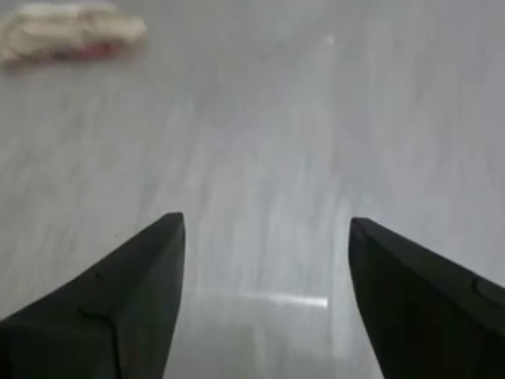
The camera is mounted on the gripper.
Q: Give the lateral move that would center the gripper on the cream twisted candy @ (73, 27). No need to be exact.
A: 9 cm left, roughly.
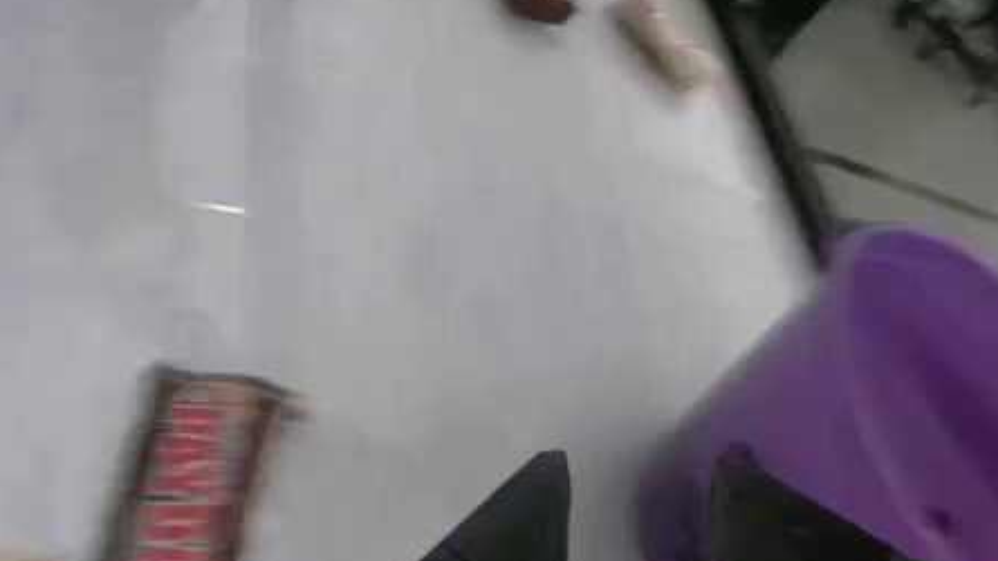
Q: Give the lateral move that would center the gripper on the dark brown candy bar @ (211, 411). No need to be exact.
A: 10 cm left, roughly.
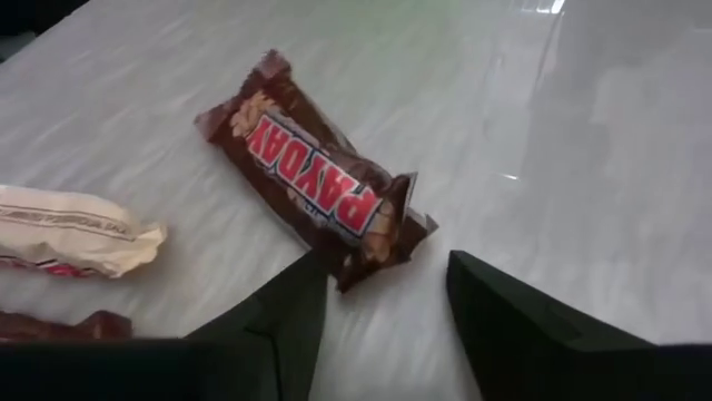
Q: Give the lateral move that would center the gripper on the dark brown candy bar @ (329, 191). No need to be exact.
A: 2 cm left, roughly.
